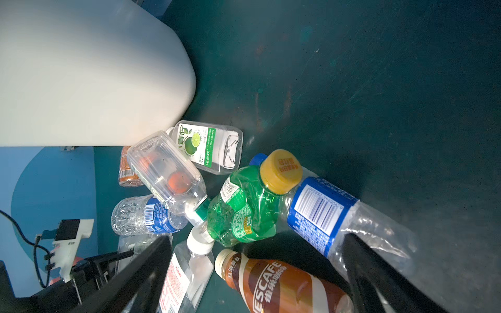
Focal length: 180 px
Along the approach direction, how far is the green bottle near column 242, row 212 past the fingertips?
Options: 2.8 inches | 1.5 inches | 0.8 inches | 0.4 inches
2.8 inches

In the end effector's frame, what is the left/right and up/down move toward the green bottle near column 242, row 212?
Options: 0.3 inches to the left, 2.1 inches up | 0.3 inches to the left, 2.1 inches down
0.3 inches to the left, 2.1 inches down

